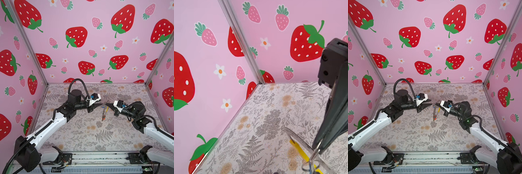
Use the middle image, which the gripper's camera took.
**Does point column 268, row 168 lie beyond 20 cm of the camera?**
Yep

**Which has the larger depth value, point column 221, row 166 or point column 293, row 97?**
Point column 293, row 97, I'd say.

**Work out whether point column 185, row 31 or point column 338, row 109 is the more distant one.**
Probably point column 185, row 31.

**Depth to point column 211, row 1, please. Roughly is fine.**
Somewhere near 69 cm.

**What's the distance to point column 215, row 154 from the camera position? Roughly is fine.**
Somewhere near 57 cm.

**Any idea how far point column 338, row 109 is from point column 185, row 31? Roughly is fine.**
Around 63 cm.

